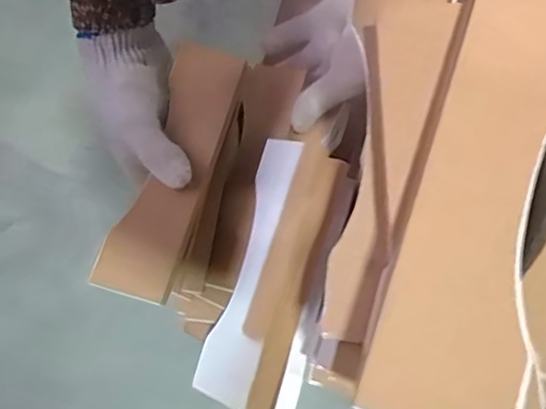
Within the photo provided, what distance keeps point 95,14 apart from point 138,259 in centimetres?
17.3

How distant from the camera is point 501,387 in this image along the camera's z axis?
0.195 metres

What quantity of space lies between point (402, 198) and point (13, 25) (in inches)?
26.83

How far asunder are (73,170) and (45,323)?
177mm

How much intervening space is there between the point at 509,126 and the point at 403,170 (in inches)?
1.85

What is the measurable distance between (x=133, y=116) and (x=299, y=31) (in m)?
0.172

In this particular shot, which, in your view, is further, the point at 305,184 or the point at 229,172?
the point at 229,172

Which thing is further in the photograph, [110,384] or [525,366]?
[110,384]

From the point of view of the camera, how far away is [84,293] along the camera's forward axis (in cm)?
63.1

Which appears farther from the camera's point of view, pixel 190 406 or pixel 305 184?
pixel 190 406

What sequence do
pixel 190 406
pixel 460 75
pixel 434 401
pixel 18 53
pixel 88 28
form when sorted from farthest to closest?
pixel 18 53, pixel 190 406, pixel 88 28, pixel 460 75, pixel 434 401

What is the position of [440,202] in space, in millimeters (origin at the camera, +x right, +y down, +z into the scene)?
(64, -1, 212)

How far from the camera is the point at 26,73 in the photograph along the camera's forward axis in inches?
27.87

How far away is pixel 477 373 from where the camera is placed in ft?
0.643

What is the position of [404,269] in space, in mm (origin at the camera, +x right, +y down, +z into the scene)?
(49, 23, 209)

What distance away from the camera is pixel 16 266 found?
25.01 inches

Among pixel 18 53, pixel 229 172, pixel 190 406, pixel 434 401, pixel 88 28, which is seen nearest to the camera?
pixel 434 401

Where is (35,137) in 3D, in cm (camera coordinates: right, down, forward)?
(-28.6, -8.3, 67.5)

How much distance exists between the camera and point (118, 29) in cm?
39.3

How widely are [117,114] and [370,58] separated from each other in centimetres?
18.9

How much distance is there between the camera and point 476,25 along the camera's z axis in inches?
9.01

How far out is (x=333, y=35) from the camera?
0.443 metres

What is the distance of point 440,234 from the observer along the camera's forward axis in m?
0.209
